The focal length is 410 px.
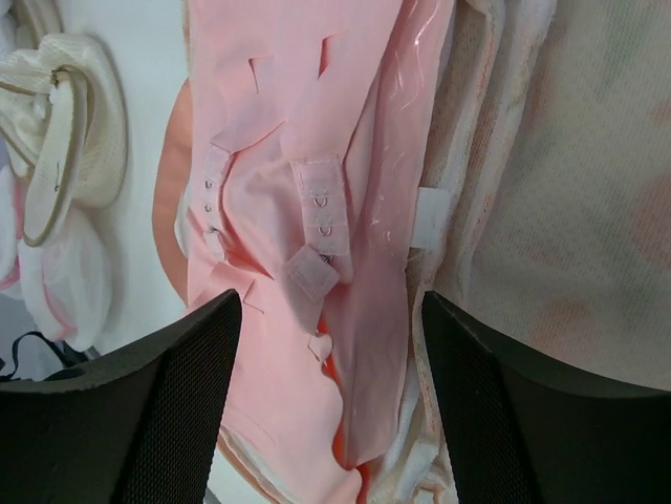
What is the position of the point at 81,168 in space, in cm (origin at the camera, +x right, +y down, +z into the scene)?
(-21.5, -7.0, 34.2)

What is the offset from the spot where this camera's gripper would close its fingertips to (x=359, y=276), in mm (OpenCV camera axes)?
(11, -8, 7)

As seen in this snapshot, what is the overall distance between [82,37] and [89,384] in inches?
16.42

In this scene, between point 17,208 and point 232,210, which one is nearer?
point 232,210

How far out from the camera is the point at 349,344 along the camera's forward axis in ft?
0.524

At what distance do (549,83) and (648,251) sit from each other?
2.37 inches

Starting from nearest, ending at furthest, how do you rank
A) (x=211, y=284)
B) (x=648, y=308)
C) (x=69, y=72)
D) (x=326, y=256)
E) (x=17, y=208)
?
1. (x=648, y=308)
2. (x=326, y=256)
3. (x=211, y=284)
4. (x=69, y=72)
5. (x=17, y=208)

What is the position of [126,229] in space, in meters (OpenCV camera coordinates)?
(-0.200, -0.021, 0.387)

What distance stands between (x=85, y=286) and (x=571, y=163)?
39.2 cm

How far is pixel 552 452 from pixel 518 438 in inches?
0.43

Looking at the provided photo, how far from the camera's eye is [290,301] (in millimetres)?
158

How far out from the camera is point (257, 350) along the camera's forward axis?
196 millimetres

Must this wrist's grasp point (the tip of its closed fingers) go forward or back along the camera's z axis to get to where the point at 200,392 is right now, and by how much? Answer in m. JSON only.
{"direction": "back", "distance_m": 0.045}

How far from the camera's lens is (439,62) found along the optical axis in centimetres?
13.4

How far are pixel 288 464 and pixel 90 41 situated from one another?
0.389m

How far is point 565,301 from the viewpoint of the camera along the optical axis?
0.137 meters

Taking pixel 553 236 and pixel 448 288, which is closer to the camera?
pixel 553 236

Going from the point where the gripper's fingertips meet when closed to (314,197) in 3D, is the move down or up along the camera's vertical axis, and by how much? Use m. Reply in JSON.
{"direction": "up", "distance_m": 0.037}

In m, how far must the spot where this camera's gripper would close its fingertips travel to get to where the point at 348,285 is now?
0.013

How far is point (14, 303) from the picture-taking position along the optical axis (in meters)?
0.580

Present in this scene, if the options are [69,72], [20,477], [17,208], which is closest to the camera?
[20,477]

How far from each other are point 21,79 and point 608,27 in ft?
1.626

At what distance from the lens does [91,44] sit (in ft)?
1.178

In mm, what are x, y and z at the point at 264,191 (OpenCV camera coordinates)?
(-29, -24, 162)

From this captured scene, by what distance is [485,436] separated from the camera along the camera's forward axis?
8.6 cm

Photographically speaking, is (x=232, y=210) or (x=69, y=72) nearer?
(x=232, y=210)

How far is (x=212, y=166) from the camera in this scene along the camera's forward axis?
0.180 m
